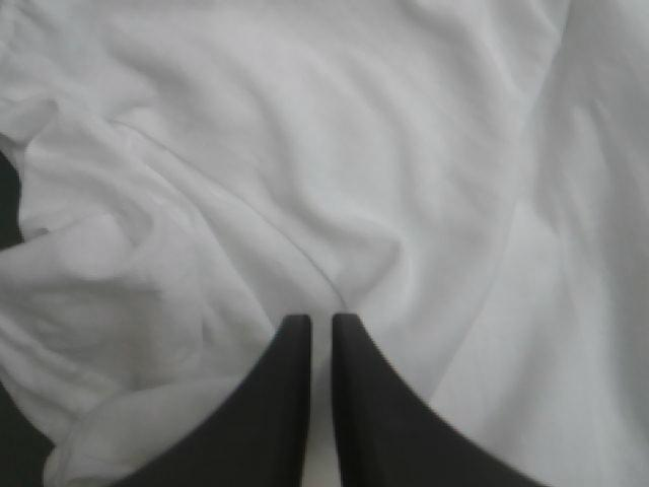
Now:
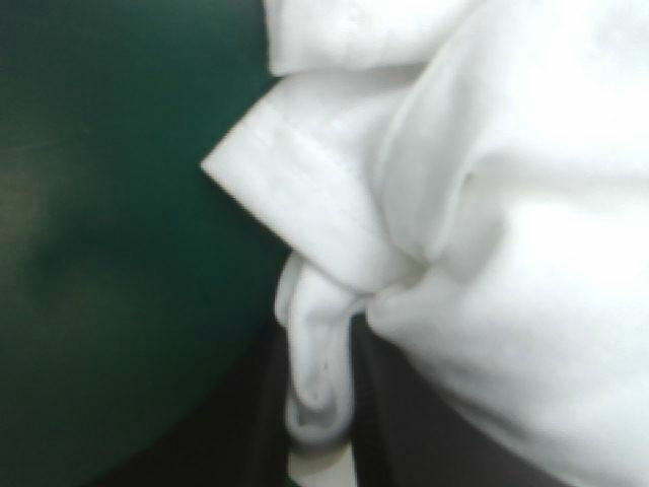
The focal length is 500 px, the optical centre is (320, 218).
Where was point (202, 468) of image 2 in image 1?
on the gripper
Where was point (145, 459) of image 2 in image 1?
on the gripper
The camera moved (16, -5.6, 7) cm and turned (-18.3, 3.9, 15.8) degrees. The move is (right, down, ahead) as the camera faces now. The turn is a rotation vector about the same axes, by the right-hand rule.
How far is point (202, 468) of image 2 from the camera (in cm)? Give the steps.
Same point in image 1: it moves with the camera, so can't triangulate
Estimated depth ~ 6.2 cm
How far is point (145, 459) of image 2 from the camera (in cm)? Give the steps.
Same point in image 1: it moves with the camera, so can't triangulate
Estimated depth ~ 6.4 cm
